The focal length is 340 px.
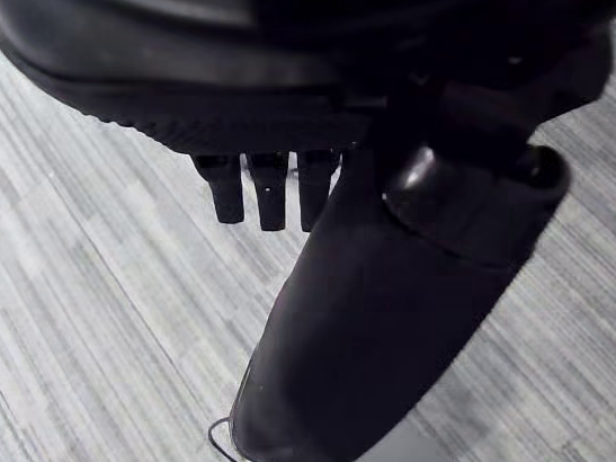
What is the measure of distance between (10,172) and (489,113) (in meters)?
0.990

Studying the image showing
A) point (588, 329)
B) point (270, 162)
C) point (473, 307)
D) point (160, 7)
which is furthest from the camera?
point (588, 329)

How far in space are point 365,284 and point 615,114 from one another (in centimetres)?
79.0

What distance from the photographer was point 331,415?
0.085 metres

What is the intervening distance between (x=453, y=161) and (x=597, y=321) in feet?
2.300

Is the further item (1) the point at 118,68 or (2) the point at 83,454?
(2) the point at 83,454

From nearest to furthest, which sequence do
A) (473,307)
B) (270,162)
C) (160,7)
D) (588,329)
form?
(160,7)
(473,307)
(270,162)
(588,329)

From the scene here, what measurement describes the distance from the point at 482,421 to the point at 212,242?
572 mm

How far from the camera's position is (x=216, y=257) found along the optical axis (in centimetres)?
66.8

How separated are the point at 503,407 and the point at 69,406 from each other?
793 mm

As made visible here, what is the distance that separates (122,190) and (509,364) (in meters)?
0.801

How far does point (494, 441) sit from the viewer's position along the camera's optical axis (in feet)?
1.811

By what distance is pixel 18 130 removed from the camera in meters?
0.770

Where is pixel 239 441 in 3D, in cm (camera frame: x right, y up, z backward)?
(-2.8, -8.5, -13.8)

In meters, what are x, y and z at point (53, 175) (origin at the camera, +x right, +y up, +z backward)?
(-0.551, 0.121, -0.741)

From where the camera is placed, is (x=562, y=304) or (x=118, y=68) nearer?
(x=118, y=68)

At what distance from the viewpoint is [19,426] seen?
2.166 ft

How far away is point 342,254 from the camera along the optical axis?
0.065 meters

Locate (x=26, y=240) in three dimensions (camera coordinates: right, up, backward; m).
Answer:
(-0.598, -0.021, -0.724)

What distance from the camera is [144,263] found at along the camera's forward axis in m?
0.685

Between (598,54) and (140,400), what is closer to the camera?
(598,54)

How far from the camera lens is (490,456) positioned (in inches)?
21.64

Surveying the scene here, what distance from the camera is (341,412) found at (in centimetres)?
8.4
